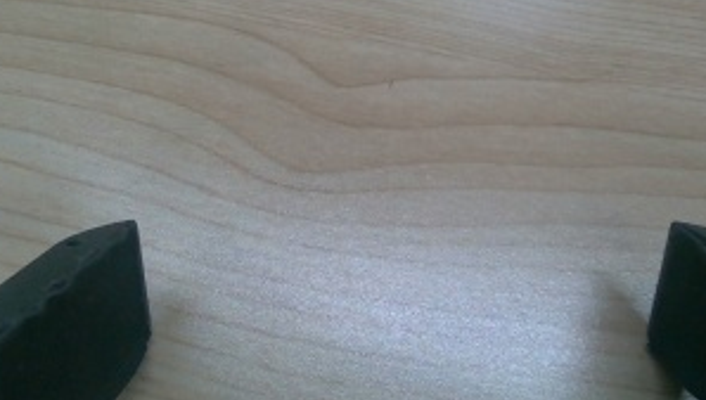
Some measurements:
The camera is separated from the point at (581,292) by 101 millimetres.
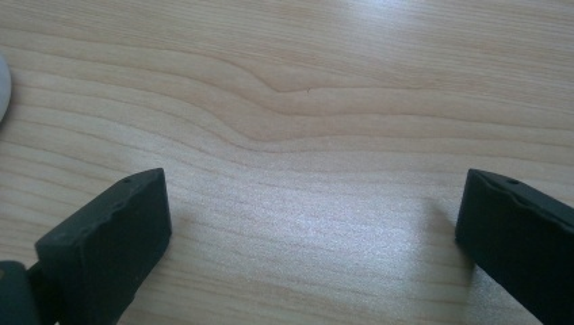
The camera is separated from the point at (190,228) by 98 millimetres.
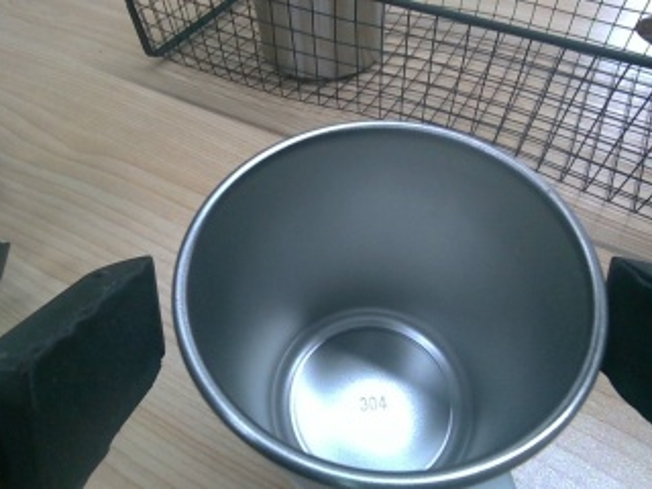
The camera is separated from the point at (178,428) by 173 millimetres.
